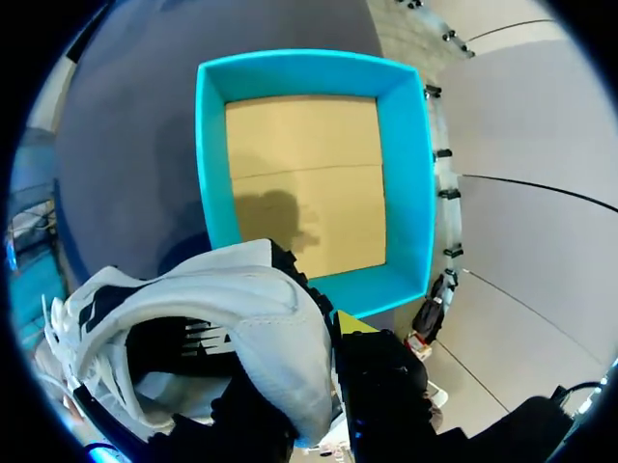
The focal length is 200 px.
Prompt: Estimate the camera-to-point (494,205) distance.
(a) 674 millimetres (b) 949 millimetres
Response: b

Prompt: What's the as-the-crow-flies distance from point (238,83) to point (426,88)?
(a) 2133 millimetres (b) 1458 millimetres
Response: b

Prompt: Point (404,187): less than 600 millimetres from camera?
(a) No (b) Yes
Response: b

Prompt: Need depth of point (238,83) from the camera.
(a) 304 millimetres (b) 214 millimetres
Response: b

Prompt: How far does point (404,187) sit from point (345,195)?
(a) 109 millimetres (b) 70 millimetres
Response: a

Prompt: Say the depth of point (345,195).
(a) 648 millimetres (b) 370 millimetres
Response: b

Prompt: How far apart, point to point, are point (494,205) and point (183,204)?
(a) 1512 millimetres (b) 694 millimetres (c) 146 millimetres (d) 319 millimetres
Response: a

